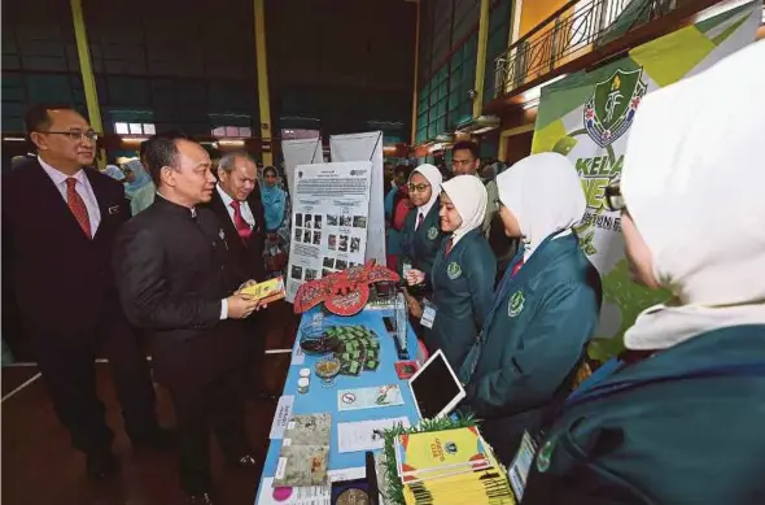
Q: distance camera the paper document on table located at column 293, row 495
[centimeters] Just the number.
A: 90.5
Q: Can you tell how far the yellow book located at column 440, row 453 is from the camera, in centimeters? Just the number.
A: 83.4
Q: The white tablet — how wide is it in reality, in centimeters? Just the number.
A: 15.3
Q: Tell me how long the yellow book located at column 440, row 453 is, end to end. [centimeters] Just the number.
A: 19.0
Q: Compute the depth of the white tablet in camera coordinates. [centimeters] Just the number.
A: 110.6
